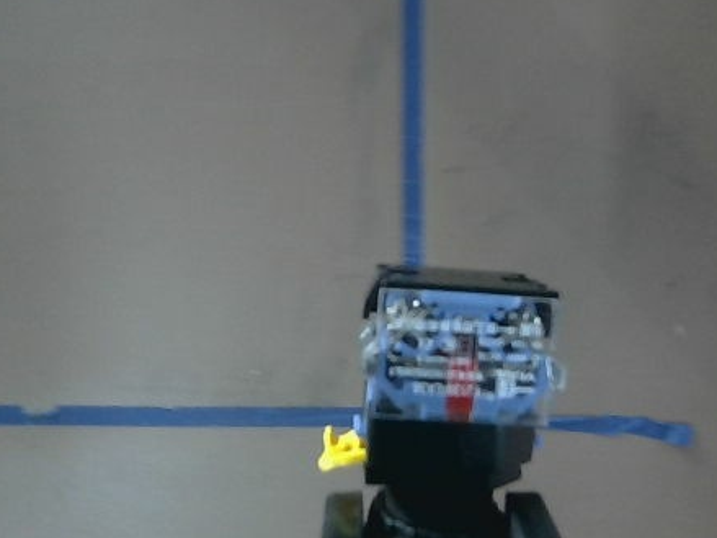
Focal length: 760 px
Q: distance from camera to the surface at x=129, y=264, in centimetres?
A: 36.0 cm
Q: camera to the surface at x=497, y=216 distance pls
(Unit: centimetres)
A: 35.6 cm
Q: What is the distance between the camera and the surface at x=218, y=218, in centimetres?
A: 35.8 cm
